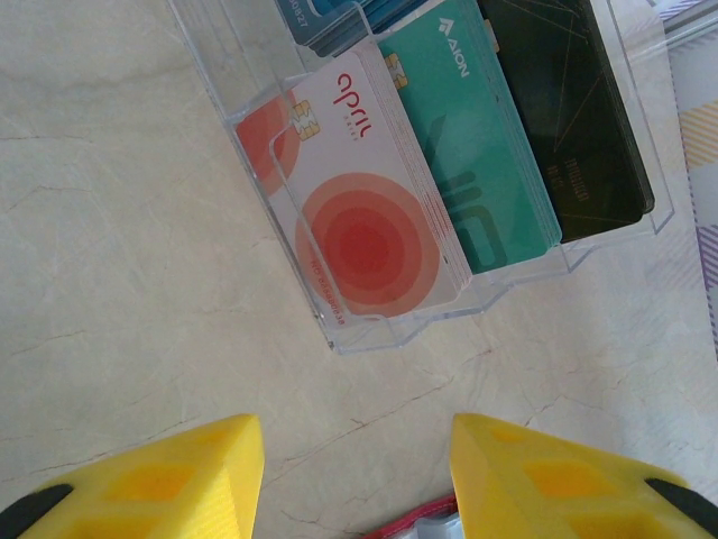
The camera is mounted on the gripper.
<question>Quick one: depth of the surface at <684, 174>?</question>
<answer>around 22.2 in</answer>
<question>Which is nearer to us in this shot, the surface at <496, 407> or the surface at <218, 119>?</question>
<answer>the surface at <218, 119></answer>
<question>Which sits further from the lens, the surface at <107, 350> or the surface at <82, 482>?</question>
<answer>the surface at <107, 350></answer>
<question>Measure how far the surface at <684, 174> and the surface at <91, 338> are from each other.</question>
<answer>around 27.0 in</answer>
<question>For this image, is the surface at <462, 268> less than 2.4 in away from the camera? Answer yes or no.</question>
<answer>no</answer>
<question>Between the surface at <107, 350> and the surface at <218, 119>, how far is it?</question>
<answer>around 3.4 in</answer>
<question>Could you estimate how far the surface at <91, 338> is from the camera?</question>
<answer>around 4.9 in</answer>
